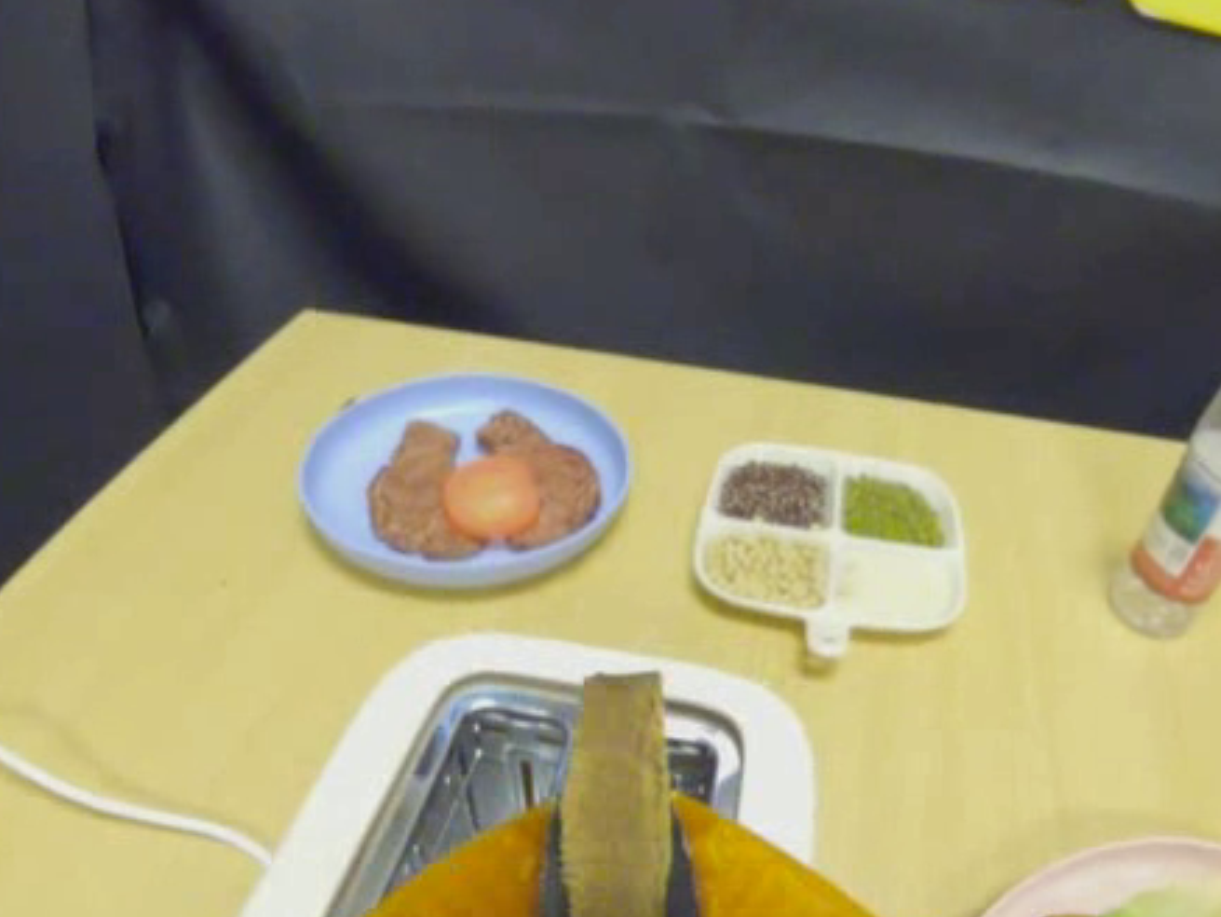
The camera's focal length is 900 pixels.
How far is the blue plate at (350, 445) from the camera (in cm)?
56.1
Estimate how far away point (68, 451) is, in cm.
75.9
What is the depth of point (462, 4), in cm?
68.3
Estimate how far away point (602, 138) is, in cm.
73.9
